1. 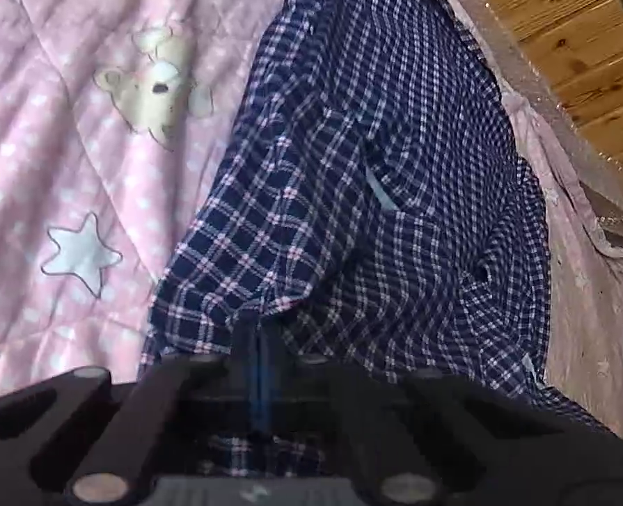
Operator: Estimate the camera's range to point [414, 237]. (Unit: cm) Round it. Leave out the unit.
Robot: 30
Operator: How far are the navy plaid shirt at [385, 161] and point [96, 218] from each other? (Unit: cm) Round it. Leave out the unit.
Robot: 18
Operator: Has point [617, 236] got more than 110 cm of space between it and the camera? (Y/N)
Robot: N
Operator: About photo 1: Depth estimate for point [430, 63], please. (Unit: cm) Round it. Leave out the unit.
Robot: 40
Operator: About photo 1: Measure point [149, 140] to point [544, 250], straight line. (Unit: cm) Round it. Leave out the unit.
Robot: 40
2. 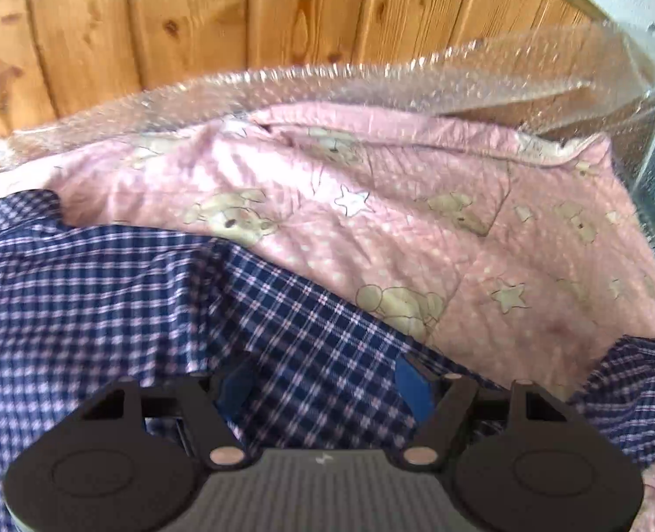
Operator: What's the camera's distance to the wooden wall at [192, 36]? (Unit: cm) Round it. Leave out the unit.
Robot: 19
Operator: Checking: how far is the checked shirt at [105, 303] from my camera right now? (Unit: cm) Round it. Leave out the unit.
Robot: 13
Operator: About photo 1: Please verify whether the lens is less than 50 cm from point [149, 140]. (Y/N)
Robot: Y
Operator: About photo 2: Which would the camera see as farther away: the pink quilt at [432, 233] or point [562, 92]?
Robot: point [562, 92]
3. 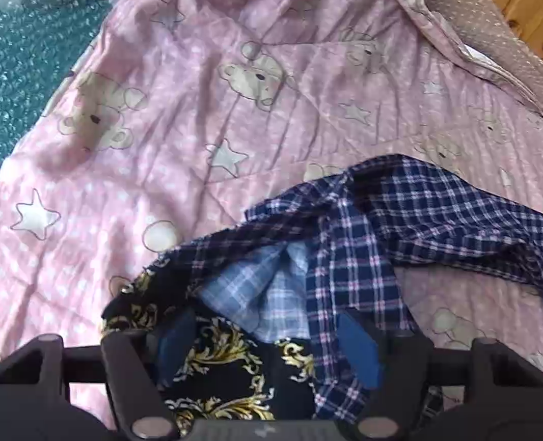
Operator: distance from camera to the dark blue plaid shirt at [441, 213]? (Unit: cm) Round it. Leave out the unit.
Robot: 24
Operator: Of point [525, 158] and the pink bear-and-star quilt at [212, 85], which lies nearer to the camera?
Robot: pink bear-and-star quilt at [212, 85]
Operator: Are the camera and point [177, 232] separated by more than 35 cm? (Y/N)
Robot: N
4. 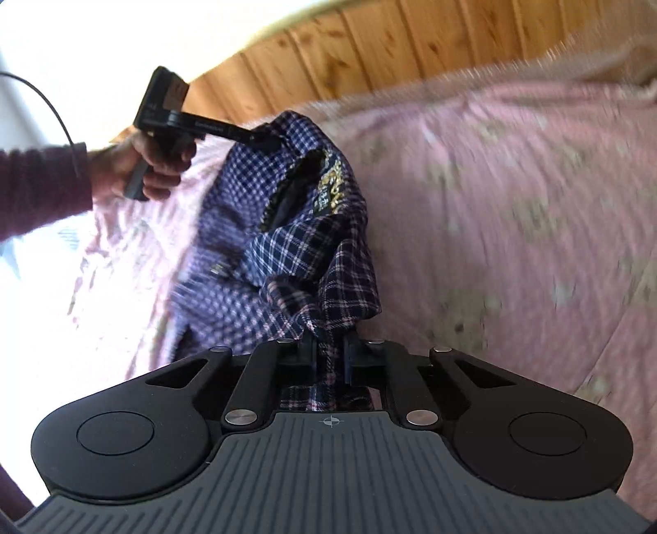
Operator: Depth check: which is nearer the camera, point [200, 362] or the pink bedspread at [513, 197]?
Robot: point [200, 362]
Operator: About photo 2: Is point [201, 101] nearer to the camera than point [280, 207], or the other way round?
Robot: point [280, 207]
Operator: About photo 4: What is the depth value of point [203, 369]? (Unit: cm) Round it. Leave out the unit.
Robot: 8
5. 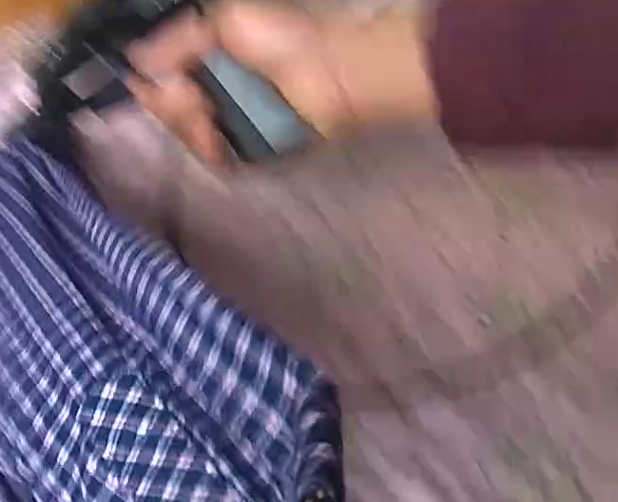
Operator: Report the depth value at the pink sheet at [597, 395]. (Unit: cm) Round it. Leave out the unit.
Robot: 39
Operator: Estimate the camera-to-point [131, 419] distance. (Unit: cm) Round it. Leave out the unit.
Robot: 33
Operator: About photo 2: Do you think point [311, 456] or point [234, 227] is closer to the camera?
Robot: point [311, 456]
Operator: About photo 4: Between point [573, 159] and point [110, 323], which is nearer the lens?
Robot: point [573, 159]
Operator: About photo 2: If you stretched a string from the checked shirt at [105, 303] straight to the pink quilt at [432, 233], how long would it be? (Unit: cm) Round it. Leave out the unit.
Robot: 18
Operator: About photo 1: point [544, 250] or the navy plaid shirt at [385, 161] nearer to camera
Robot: navy plaid shirt at [385, 161]
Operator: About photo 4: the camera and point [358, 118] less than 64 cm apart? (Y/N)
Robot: Y
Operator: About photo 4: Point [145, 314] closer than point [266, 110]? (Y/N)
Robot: Y
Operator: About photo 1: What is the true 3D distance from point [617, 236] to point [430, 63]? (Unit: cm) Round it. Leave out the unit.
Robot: 61
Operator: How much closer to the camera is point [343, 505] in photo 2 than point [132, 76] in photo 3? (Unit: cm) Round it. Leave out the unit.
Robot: 20
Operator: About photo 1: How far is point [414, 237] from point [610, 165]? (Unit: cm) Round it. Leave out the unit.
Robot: 58
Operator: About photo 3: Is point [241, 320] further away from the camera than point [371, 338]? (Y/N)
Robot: Y
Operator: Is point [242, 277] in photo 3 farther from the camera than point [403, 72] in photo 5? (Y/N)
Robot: N
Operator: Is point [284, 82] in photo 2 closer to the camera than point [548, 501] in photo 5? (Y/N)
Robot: Y
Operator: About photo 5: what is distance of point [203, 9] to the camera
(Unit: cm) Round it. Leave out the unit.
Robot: 39
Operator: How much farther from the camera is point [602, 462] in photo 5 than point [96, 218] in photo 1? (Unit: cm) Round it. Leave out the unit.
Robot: 18
